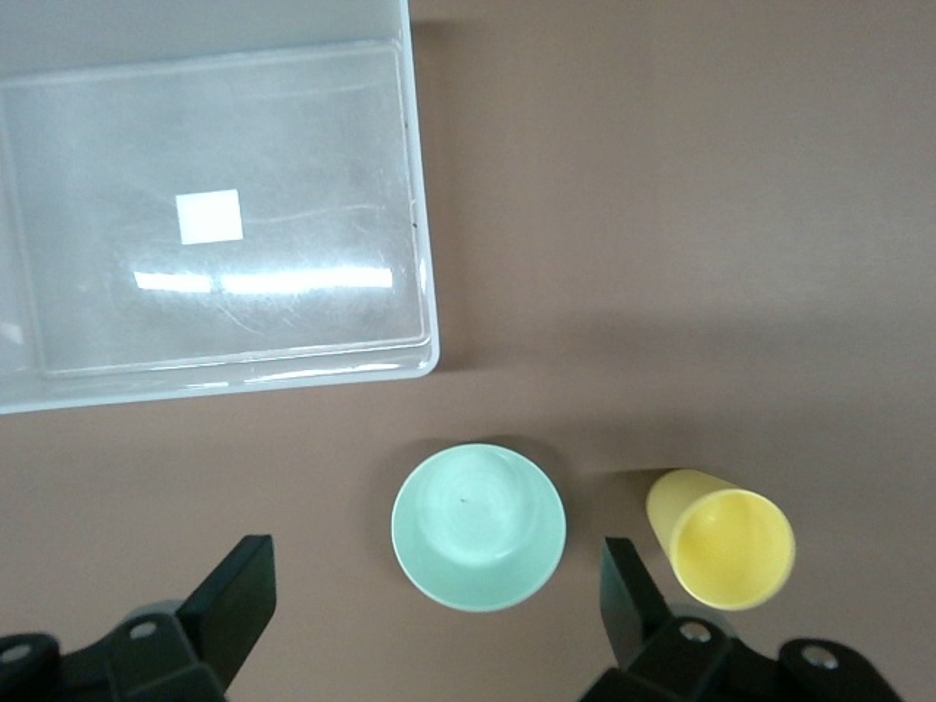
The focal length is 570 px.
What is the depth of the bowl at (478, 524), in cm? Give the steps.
True size ~ 11.9 cm
Edges: (418, 588), (539, 467)
Size in pixels = sqrt((539 - 418)**2 + (588 - 467)**2) = 171 px
Depth = focal length * true size / size in pixels = 570 * 11.9 / 171 = 39.7 cm
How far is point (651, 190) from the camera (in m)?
0.412
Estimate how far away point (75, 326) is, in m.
0.419
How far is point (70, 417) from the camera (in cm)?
42.4
